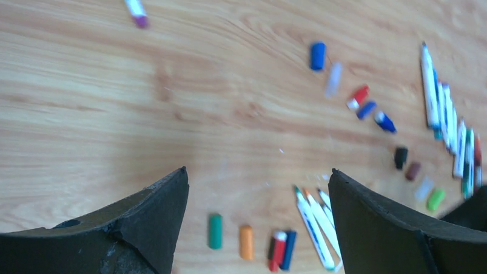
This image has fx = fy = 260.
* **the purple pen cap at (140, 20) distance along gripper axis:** 14.6 centimetres
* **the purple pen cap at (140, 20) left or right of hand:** left
